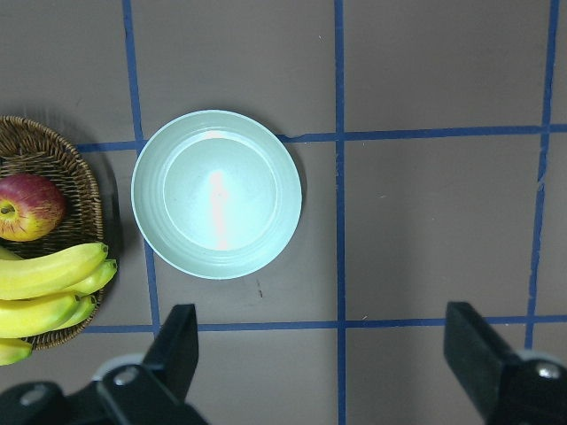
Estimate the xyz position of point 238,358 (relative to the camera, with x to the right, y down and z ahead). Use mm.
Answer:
(-68, 193, 542)

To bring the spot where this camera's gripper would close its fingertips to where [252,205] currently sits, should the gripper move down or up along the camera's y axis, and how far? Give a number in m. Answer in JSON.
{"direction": "up", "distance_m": 0.045}

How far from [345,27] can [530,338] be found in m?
0.450

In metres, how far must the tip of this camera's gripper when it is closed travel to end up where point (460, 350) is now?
0.051

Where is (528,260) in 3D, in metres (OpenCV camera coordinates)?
(0.294, 0.062, 0.512)

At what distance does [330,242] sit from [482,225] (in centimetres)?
18.6

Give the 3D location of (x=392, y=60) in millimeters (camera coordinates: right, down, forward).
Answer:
(116, -171, 472)

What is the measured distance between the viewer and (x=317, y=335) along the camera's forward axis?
0.534 m

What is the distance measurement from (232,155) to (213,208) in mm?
68

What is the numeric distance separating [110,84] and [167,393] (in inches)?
18.50

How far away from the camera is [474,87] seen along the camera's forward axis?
0.475 m

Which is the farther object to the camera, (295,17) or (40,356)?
(40,356)

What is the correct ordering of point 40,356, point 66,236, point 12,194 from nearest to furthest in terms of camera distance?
1. point 12,194
2. point 66,236
3. point 40,356

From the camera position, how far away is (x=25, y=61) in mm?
480

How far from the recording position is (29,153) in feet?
1.609

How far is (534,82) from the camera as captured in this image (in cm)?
47.4

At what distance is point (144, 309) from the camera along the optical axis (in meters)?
0.532

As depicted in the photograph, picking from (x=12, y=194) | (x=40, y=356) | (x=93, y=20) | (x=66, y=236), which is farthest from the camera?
(x=40, y=356)

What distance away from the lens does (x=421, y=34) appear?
466 millimetres

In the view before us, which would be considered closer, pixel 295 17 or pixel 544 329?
pixel 295 17

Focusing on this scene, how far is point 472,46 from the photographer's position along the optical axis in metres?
0.468

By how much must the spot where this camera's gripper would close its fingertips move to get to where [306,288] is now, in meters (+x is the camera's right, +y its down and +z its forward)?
(0.009, 0.059, 0.364)

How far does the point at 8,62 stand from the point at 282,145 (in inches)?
13.22

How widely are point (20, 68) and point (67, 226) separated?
19.2 centimetres

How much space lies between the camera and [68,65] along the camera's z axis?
480 millimetres

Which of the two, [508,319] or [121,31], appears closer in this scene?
[121,31]

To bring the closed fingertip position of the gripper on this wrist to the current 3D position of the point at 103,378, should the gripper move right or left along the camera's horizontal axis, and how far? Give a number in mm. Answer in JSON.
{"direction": "left", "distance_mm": 56}
